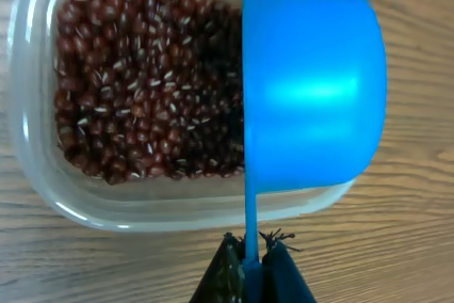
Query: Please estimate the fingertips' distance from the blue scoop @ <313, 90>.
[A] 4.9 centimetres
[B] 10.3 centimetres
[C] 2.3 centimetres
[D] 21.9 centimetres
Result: A
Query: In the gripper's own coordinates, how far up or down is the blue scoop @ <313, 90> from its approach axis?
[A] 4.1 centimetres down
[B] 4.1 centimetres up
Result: B
